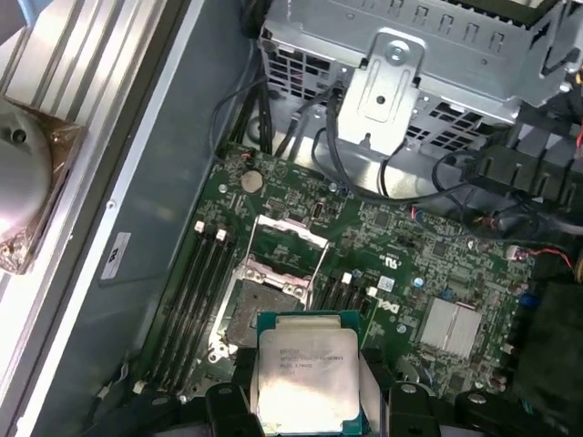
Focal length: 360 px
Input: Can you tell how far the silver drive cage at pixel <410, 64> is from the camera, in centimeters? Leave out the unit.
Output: 25.4
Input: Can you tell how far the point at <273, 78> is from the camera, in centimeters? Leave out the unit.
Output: 32.2
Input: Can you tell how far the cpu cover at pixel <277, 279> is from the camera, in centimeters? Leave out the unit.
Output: 31.9
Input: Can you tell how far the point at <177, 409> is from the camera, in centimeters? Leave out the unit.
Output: 10.3
